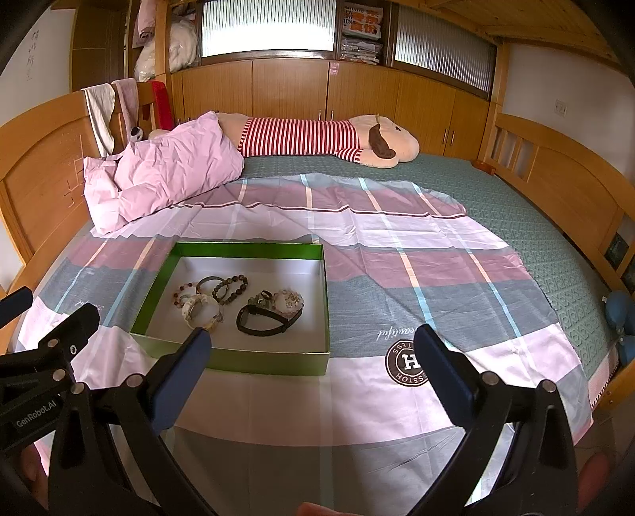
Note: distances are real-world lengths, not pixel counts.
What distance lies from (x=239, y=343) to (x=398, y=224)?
0.482 metres

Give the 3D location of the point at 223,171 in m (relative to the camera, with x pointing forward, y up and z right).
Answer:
(0.704, 0.276, -0.288)

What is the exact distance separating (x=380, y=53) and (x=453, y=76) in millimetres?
467

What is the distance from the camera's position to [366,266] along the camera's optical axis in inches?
18.93

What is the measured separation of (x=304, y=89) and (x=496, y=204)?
1.056 metres

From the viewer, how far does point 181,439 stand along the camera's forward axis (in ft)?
0.705

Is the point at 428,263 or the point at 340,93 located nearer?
the point at 428,263

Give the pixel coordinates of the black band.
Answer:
(262, 322)

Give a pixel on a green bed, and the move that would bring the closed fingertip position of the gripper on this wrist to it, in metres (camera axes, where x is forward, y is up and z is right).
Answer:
[516,206], offset (0.710, 0.280, 0.953)

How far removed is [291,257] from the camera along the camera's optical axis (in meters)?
0.429

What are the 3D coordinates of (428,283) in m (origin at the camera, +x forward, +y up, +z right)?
(0.451, -0.050, 0.229)

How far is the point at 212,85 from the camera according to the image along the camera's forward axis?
0.934 metres

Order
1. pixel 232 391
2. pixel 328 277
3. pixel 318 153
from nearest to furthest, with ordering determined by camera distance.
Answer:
pixel 232 391 < pixel 328 277 < pixel 318 153

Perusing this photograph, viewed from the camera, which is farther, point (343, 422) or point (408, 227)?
point (408, 227)

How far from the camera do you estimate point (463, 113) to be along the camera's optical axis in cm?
109.2

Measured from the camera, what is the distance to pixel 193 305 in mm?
344

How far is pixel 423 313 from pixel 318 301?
188 millimetres

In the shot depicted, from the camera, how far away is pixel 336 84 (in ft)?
3.300

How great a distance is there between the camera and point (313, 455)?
8.81 inches
